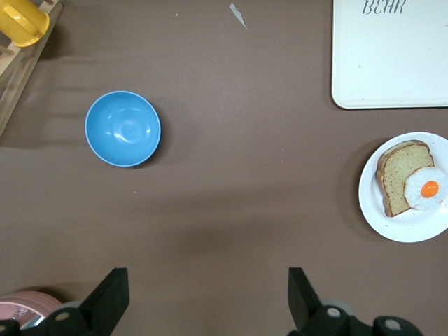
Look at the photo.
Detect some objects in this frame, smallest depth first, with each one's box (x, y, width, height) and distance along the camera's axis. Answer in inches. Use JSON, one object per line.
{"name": "yellow mug", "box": [0, 0, 50, 47], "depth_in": 16.3}
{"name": "wooden rack", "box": [0, 0, 63, 136], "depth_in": 18.9}
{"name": "pink bowl", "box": [0, 291, 61, 35], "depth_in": 19.3}
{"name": "bread slice", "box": [377, 140, 57, 77], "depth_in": 20.1}
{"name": "fried egg", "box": [405, 167, 43, 43], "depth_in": 20.4}
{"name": "blue bowl", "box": [85, 91, 76, 76], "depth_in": 20.6}
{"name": "white tray", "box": [332, 0, 116, 108], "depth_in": 20.7}
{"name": "white plate", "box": [358, 132, 90, 110], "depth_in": 21.7}

